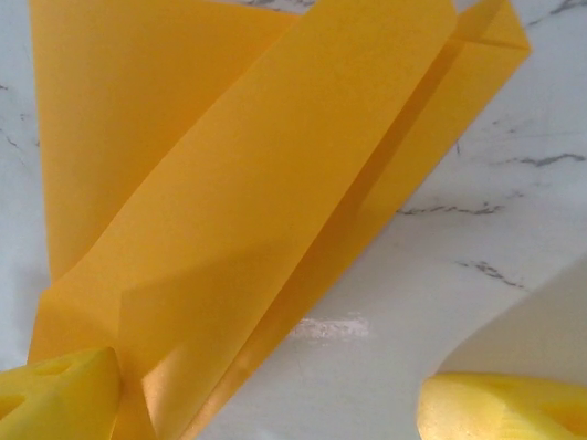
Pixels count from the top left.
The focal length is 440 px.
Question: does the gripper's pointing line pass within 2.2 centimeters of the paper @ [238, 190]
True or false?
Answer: False

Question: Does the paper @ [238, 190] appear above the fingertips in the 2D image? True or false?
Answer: True

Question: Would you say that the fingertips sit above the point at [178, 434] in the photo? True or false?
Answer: True

